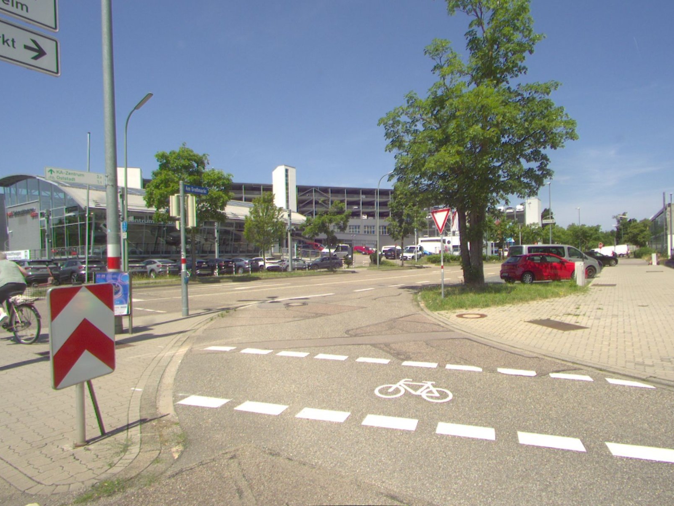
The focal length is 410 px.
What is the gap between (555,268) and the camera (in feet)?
62.1

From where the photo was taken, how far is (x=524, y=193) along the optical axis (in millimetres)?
13596

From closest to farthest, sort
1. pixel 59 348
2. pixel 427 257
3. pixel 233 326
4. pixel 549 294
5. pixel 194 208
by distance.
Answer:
1. pixel 59 348
2. pixel 233 326
3. pixel 194 208
4. pixel 549 294
5. pixel 427 257

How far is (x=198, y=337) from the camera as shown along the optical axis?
27.4 ft

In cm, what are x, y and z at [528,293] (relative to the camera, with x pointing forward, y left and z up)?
(1355, -641, -131)

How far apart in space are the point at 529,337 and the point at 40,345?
9062 millimetres

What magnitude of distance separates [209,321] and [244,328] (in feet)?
4.97

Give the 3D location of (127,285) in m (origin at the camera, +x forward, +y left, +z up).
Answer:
(8.79, 4.35, -0.65)

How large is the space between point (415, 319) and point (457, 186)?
7.30 meters

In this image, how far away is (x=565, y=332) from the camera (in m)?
8.09

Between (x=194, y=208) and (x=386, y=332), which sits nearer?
(x=386, y=332)

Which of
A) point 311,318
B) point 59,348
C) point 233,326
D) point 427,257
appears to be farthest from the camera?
point 427,257

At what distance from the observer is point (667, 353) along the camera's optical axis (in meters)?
6.22

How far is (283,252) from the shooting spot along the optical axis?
182 feet

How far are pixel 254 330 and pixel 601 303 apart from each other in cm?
977

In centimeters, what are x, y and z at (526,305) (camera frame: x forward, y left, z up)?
(1183, -555, -147)

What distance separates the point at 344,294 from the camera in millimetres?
17594

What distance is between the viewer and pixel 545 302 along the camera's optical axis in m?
12.3

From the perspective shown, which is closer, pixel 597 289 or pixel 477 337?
pixel 477 337

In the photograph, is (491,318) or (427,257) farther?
(427,257)

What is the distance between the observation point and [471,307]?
466 inches

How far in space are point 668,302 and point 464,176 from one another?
6.80 m

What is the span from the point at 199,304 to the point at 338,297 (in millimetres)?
5072
